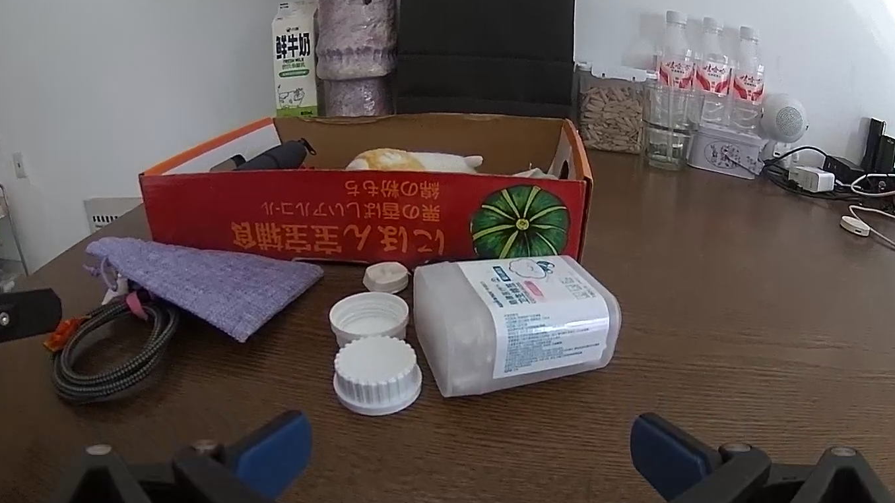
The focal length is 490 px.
### To bring the white plastic bottle seen at (x=711, y=65) horizontally closer to the white cap seen at (x=378, y=378), is moving it leftward in the image the wrong way?
no

### Imagine looking back at the camera from the far side of the scene. Would the white plastic bottle seen at (x=711, y=65) be on your right or left compared to the white cap seen at (x=378, y=378)?
left

